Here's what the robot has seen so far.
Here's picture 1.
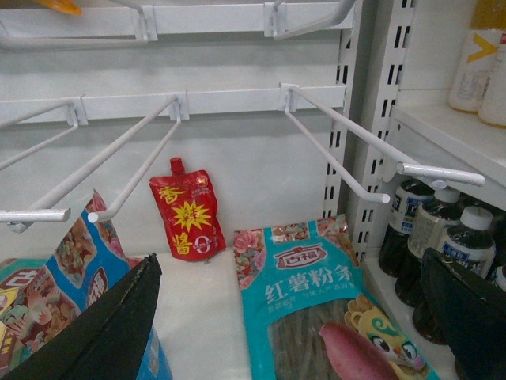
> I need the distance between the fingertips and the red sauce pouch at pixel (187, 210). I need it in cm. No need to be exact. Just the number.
43
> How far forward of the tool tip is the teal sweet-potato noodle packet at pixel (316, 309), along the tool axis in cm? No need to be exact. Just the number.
19
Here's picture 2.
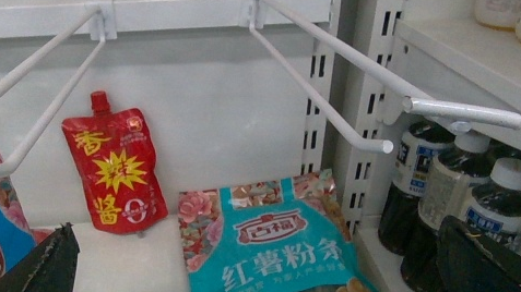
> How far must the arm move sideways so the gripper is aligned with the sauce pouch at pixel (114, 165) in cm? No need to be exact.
13 left
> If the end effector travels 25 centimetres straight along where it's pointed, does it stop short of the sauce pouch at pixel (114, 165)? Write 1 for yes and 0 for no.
1
